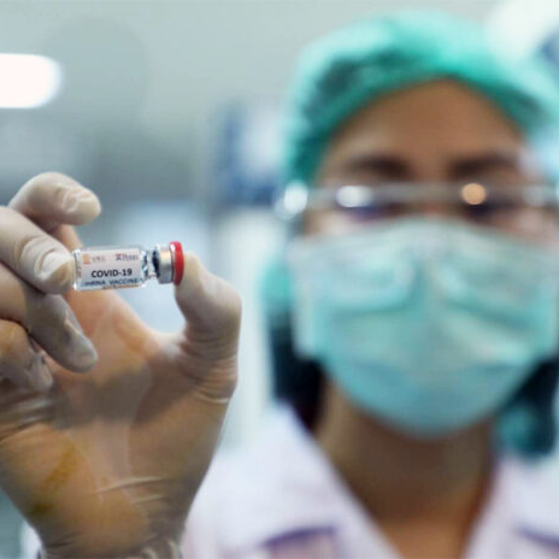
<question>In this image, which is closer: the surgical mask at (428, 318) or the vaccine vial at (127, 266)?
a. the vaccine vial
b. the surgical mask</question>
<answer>a.</answer>
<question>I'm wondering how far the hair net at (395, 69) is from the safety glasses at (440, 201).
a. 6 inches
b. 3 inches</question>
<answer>b.</answer>
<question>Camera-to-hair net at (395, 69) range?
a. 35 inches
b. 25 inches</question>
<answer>b.</answer>
